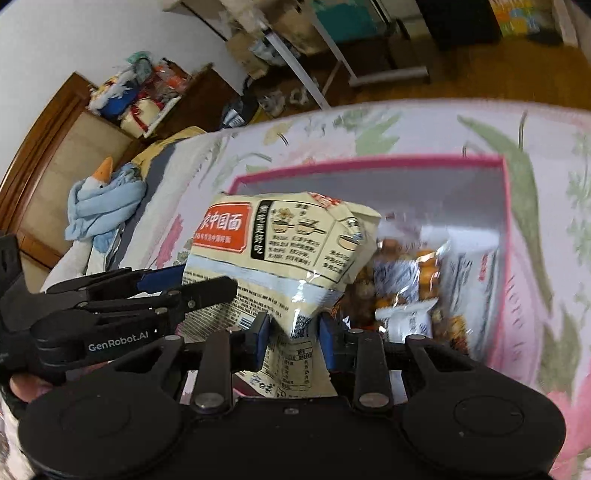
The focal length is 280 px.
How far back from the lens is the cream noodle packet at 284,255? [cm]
roughly 14.7cm
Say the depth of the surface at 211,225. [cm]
roughly 19.2cm
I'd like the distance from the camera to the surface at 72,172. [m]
roughly 0.899m
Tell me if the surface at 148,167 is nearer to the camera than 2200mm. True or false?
true
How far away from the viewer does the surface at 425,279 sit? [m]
roughly 0.195m
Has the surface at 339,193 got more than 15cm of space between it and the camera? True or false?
true
